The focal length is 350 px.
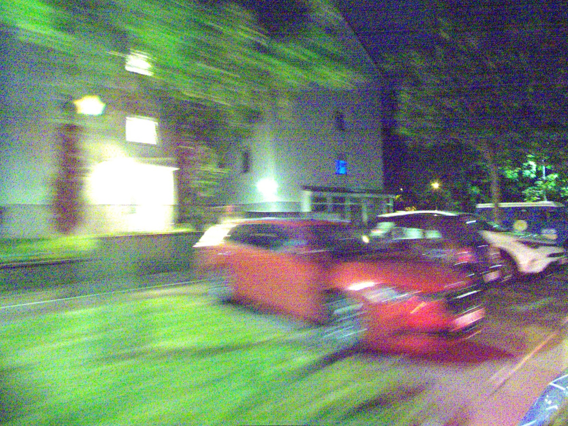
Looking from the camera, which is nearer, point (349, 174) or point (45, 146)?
point (45, 146)

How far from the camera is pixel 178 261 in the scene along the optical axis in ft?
33.1

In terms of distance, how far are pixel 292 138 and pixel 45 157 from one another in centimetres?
1180

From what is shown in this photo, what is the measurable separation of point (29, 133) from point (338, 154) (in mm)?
16237

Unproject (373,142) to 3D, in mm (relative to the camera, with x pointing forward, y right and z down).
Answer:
(24789, 6265, -4792)

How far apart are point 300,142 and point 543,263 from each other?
47.0ft

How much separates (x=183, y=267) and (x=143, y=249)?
1.27 metres

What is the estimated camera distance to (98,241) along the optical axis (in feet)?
28.5

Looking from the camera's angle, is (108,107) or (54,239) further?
(54,239)

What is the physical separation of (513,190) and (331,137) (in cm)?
2218

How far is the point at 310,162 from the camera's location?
67.2ft

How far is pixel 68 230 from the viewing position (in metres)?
11.3

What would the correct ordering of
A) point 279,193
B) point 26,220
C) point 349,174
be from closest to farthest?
point 26,220, point 279,193, point 349,174

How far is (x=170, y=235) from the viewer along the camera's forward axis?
9.92 m

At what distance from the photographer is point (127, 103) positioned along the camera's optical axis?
3.35 m

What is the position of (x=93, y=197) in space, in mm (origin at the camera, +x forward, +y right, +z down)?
(12823, -6988, -555)

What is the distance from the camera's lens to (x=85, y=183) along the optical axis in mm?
12669

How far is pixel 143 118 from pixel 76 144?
9.14 meters

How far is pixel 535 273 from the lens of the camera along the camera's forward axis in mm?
7250

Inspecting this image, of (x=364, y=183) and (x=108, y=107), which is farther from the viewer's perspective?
(x=364, y=183)

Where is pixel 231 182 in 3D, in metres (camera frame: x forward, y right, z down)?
(21.61, -3.24, -1.80)

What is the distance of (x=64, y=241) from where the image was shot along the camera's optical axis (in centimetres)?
954

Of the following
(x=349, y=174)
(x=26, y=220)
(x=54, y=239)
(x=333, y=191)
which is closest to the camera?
(x=54, y=239)
